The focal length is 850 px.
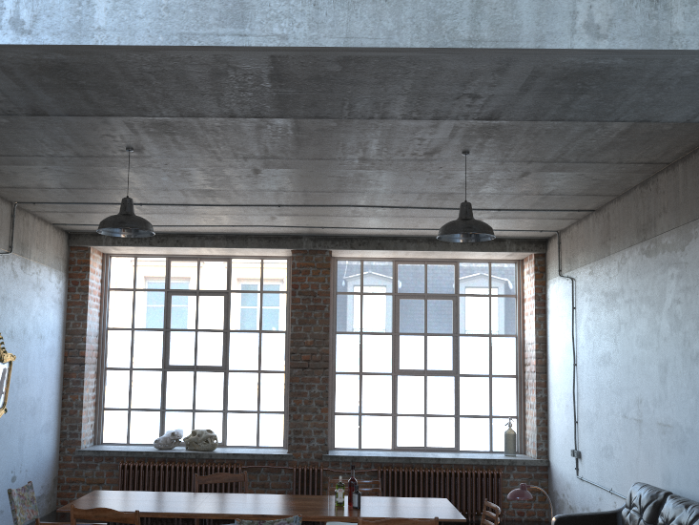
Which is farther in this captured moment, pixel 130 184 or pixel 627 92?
pixel 130 184

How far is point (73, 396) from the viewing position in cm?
1176

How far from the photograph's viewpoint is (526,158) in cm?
765

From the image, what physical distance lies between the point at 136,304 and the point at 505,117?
354 inches

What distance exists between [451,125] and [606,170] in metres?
2.15

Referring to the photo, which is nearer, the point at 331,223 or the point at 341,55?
the point at 341,55

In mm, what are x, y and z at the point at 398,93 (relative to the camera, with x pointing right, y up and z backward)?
(251, 881, -4429)

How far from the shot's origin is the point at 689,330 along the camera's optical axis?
7.33 metres

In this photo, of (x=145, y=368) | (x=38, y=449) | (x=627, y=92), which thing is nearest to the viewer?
(x=627, y=92)

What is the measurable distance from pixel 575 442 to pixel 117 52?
8.25m

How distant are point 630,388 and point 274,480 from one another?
205 inches

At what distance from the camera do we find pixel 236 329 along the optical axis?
1270 cm

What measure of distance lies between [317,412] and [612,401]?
13.9 feet

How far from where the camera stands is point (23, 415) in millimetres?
10238

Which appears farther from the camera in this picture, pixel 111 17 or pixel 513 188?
pixel 513 188

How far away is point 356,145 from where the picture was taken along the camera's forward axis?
7237 mm

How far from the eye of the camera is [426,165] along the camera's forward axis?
26.0 ft

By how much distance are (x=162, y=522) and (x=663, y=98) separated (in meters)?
8.57

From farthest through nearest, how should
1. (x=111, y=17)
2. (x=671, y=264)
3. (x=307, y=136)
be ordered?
1. (x=671, y=264)
2. (x=307, y=136)
3. (x=111, y=17)

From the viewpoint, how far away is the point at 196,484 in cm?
791

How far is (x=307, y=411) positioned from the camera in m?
11.8

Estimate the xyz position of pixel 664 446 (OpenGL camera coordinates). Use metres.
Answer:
(2.85, -1.67, -7.82)

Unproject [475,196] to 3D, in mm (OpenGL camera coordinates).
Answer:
(1359, 718, -9256)
